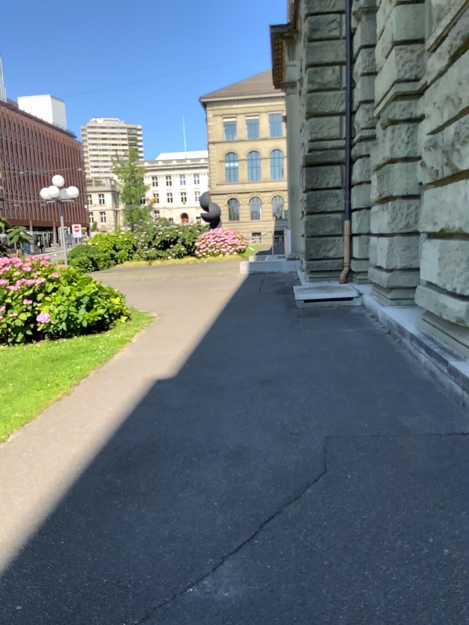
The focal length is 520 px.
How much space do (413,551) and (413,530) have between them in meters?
0.17

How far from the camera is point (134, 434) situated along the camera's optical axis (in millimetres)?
3832

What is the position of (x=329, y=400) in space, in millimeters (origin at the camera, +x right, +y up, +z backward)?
(806, -793, -4312)

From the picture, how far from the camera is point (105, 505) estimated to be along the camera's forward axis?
9.43ft

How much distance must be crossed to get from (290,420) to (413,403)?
40.6 inches

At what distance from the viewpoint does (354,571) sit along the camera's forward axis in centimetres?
223

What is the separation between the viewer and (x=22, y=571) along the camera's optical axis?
2.35 m

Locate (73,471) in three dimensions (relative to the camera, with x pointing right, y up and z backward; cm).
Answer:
(-103, -106, -331)

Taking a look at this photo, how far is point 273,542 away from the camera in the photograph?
2.47 metres

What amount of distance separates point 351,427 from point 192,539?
5.37ft

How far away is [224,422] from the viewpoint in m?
3.96

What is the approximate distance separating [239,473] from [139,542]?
811 mm

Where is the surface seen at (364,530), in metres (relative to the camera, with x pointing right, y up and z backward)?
(0.64, -1.10, -2.52)

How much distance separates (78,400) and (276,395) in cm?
183

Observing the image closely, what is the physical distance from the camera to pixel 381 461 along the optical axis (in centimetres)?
320

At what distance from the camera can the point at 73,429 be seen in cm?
402

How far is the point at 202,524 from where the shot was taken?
8.66 ft
